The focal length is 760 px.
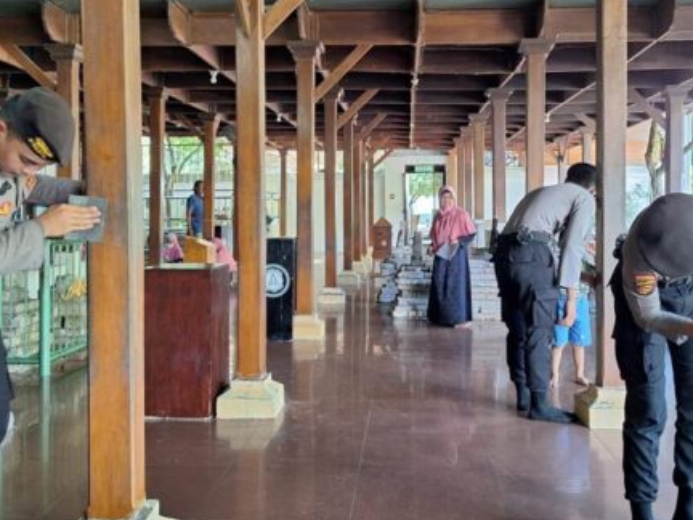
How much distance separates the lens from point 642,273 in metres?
2.91

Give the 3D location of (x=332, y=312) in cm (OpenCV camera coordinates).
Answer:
(-19, 70, 1038)

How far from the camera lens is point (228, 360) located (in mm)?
5431

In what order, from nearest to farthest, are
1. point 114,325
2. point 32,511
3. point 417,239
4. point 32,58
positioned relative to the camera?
1. point 114,325
2. point 32,511
3. point 32,58
4. point 417,239

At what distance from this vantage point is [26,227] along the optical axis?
2379 mm

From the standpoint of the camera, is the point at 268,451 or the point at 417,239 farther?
the point at 417,239

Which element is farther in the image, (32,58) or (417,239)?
(417,239)

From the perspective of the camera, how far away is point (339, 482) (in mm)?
3906

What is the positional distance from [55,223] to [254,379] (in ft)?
9.32

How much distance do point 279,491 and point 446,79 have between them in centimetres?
883

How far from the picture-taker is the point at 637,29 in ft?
25.2

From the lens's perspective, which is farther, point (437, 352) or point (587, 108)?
point (587, 108)

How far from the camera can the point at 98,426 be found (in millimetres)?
2752

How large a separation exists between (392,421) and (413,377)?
1.31 m

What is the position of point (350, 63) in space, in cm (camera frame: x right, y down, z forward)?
(5, -226, 859)

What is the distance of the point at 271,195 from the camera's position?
99.5 ft

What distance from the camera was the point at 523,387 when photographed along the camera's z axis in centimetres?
527

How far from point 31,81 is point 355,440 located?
9.22m

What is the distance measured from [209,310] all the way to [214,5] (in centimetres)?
397

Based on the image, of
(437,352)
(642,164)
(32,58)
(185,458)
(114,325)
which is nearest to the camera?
(114,325)

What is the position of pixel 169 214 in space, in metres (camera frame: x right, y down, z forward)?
(-6.40, -1.66, 27.28)

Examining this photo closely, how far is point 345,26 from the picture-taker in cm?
793

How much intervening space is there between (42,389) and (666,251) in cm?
460
